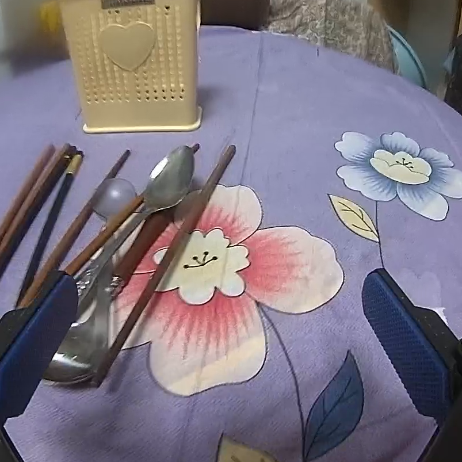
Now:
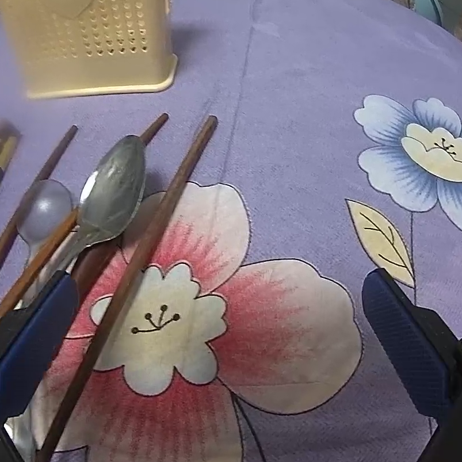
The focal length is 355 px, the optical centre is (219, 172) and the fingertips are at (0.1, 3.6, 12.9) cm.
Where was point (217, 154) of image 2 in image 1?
[237, 168]
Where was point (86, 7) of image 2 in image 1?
[140, 63]
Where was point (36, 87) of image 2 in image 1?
[93, 123]
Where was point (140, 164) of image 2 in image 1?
[191, 163]
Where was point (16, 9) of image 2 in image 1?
[86, 60]
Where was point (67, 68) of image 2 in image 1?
[120, 109]
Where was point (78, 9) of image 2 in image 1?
[135, 64]
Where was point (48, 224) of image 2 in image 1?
[118, 204]
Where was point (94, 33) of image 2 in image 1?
[144, 83]
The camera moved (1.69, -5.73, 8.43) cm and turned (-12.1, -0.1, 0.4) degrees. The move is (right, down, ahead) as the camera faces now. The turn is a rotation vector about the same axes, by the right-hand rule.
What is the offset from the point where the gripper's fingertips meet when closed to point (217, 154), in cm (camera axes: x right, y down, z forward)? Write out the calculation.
Match in image 1: (237, 168)
Lens distortion: small
With the camera's turn undone = (237, 168) rotated by (12.1, 0.1, -0.4) degrees = (238, 92)
Shift in y = 92 - 154 = -62 px
Pixels from centre = 92 - 172 = -80 px
Depth = (focal length * move down - pixels from centre * move ahead) / shift = (355 * (-5.73) - (-80) * 8.43) / (-62) = (-2034.15 - (-674.4)) / (-62) = -1359.75 / (-62) = 21.9 cm
Right of the camera = (x - centre x) * depth / focal length = (217 - 219) * 21.9 / 355 = -0.1 cm
Down from the camera = (y - centre y) * depth / focal length = (154 - 172) * 21.9 / 355 = -1.1 cm
Offset = (right, down, depth) - fingertips = (-0.1, -1.1, 21.9) - (0.1, 3.6, 12.9) = (-0.2, -4.7, 9.0) cm
Between the fingers? no
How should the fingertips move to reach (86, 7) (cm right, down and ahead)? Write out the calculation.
Match in image 1: (140, 63)
Lens distortion: too large to triangulate
Estimated depth ~ 21.8 cm
Right of the camera ~ -9.4 cm
Down from the camera ~ -11.6 cm
Offset = (right, down, depth) - fingertips = (-9.4, -11.6, 21.8) - (0.1, 3.6, 12.9) = (-9.5, -15.2, 8.9) cm
Between the fingers? no
